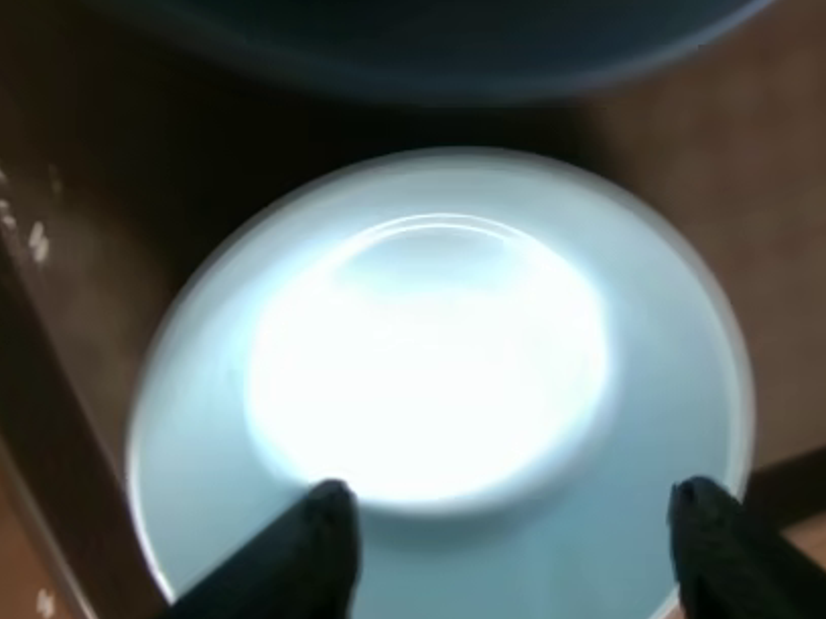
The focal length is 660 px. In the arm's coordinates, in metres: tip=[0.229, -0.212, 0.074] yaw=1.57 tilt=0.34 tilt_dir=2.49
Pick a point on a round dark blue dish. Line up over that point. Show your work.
Round dark blue dish: at (536, 5)
Spot straight below the gripper: (444, 367)
Gap right in the image ~ 0.021 m
Gap up in the image ~ 0.084 m
Image right, in the arm's axes = (cos(yaw), sin(yaw)) = (cos(1.57), sin(1.57)) = (0.001, 1.000)
Image up, in the arm's axes = (-sin(yaw), cos(yaw)) = (-1.000, 0.001)
Move = gap right * image right + gap up * image up = 0.021 * (0.001, 1.000) + 0.084 * (-1.000, 0.001) = (-0.084, 0.021) m
Goal = tip + move = (0.229, -0.212) + (-0.084, 0.021) = (0.145, -0.191) m
Length of the move = sqrt((-0.084)**2 + 0.021**2) = 0.087 m
Lined up already (within 0.02 m)? 0.087 >= 0.02, so no
